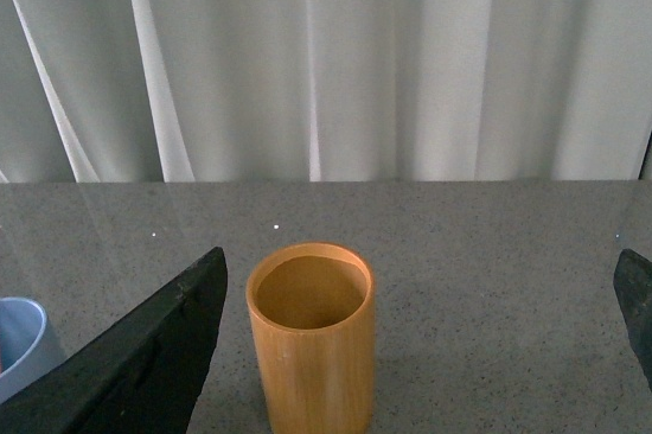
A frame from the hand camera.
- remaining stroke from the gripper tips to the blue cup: 11 cm
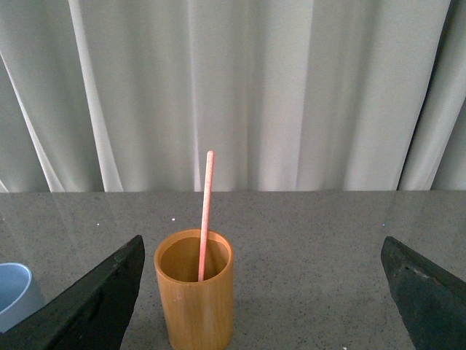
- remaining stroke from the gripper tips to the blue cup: 11 cm
